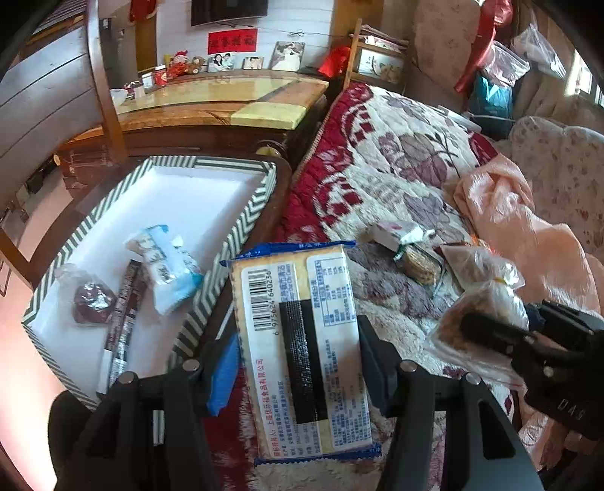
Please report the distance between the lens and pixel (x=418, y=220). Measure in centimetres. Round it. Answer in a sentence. The depth of pixel (x=418, y=220) is 32 centimetres.
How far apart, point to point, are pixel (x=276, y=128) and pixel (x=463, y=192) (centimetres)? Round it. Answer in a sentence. The estimated distance from pixel (x=463, y=192) to pixel (x=276, y=128) is 45 centimetres.
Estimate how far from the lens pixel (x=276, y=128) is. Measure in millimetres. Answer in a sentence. The camera sees pixel (x=276, y=128) at a depth of 489 millimetres.
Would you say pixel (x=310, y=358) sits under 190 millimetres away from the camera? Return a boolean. True
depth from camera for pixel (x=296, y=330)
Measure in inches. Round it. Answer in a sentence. The range from the camera to pixel (x=296, y=330) is 4 inches.
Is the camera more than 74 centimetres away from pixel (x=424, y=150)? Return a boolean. False
